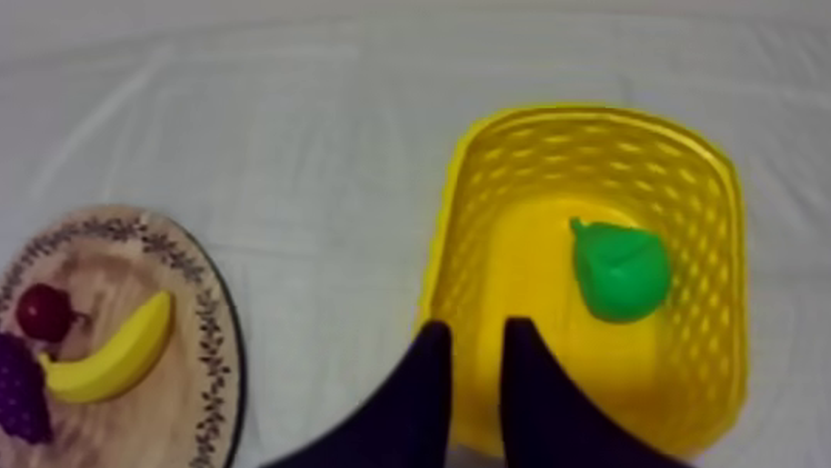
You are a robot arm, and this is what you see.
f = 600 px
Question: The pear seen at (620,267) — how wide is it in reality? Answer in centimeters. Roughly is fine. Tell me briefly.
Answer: The breadth of the pear seen at (620,267) is about 6 cm.

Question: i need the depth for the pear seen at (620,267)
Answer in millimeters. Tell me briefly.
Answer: The distance between the lens and the pear seen at (620,267) is 373 mm.

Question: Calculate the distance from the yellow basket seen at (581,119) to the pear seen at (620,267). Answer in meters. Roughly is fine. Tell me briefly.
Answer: From the yellow basket seen at (581,119) to the pear seen at (620,267) it is 0.10 m.

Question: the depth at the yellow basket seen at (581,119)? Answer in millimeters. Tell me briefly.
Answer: The yellow basket seen at (581,119) is at a depth of 371 mm.

